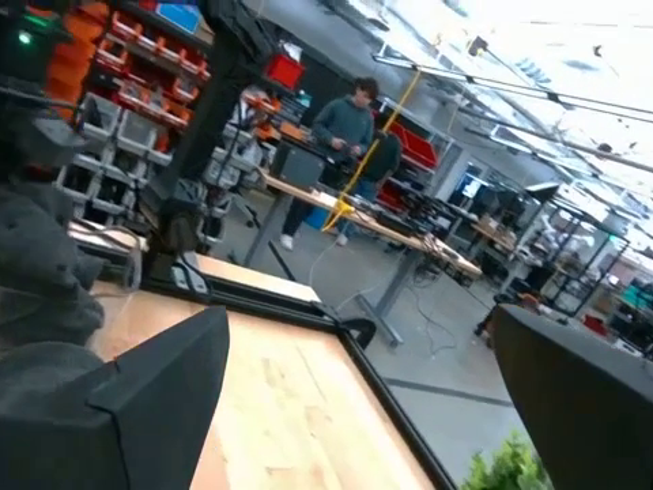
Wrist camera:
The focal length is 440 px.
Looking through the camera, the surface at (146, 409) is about 0.07 meters away.
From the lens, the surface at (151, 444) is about 0.07 meters away.
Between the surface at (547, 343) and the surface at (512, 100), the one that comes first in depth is the surface at (547, 343).
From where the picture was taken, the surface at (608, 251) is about 4.68 meters away.
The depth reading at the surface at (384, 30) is 5.18 meters.
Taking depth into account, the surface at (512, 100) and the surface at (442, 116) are 0.79 meters apart.
